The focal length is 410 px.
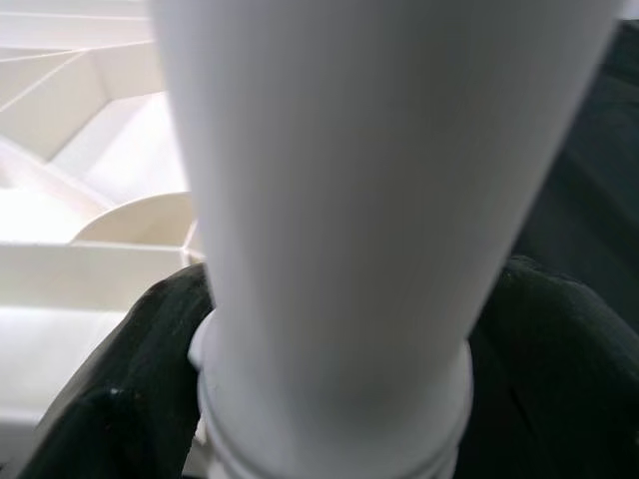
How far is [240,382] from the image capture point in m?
0.062

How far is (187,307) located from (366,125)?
48 millimetres

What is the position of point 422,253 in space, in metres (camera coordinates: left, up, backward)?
(-0.012, -0.002, -0.048)

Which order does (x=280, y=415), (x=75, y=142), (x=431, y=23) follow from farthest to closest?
1. (x=75, y=142)
2. (x=280, y=415)
3. (x=431, y=23)

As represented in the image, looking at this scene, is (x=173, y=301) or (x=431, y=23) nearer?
(x=431, y=23)

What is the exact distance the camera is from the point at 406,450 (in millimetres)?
60

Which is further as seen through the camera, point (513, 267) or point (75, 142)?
point (75, 142)

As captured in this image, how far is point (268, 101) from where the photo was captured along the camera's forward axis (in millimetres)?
38

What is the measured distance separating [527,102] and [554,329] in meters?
0.039

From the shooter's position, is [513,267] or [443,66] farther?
[513,267]

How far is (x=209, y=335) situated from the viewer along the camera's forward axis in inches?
2.63

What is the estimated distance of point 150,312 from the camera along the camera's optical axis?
0.067 metres

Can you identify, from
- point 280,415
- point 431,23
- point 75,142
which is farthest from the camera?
point 75,142

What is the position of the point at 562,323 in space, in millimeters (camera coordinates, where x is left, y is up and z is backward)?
(-38, -14, -64)

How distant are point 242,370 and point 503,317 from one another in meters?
0.046

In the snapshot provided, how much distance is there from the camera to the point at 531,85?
0.142 feet

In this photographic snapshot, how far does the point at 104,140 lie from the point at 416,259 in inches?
8.99

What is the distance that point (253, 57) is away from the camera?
36mm

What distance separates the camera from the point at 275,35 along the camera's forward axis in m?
0.035

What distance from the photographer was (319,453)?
2.33 inches

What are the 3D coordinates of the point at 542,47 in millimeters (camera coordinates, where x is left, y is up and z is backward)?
(-24, 21, -44)
